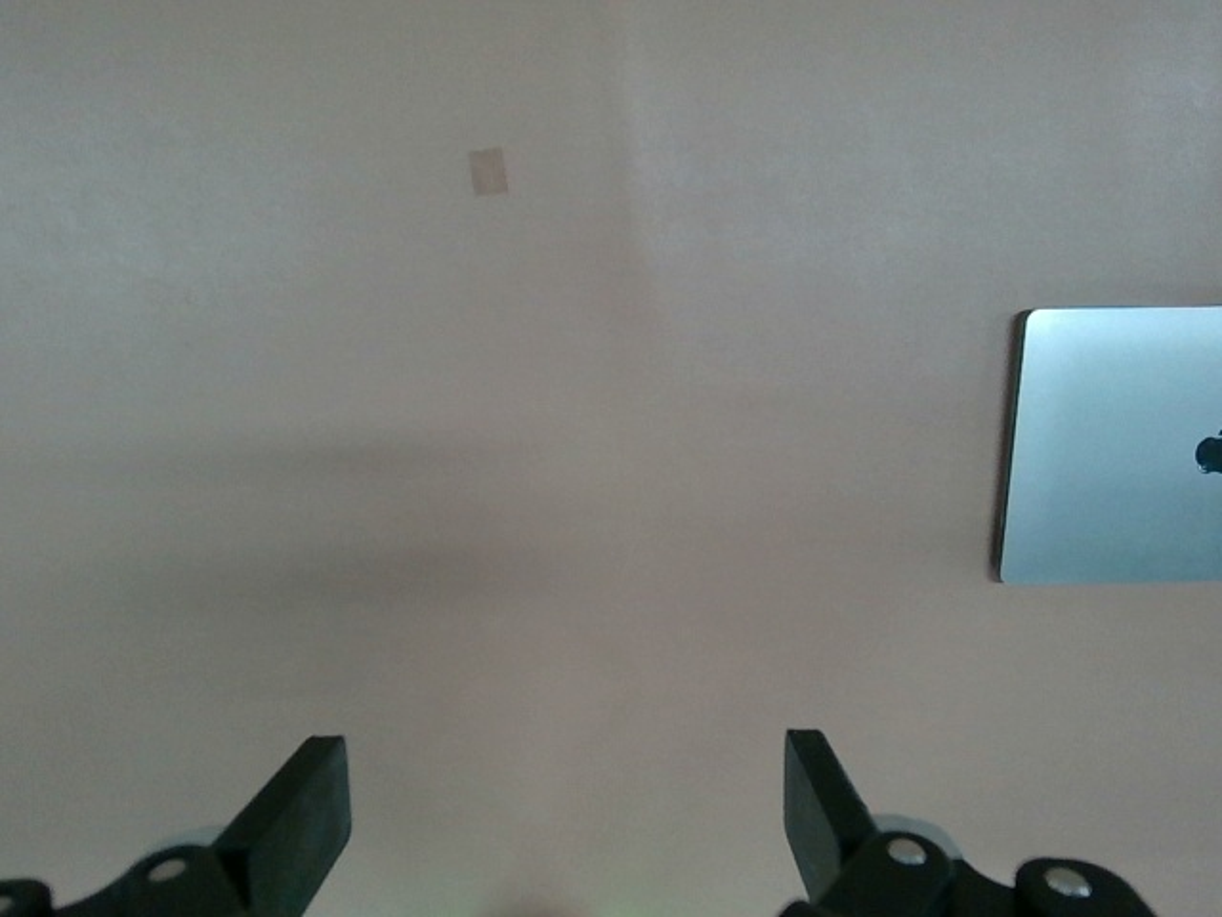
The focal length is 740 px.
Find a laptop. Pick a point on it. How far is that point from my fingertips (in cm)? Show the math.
Where the fingertips would meet: pixel (570, 746), depth: about 16.4 cm
Laptop: pixel (1114, 482), depth: about 55.4 cm
Forward = object depth - fingertip depth = 55.4 - 16.4 = 39.0 cm
Right of the fingertips: about 38.6 cm
Down from the fingertips: about -5.1 cm
Total distance = sqrt(forward^2 + right^2 + down^2) = sqrt(39.0^2 + 38.6^2 + (-5.1)^2) = 55.1 cm
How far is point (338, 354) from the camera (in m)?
0.530
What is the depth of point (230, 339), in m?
0.527
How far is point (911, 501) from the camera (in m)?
0.560
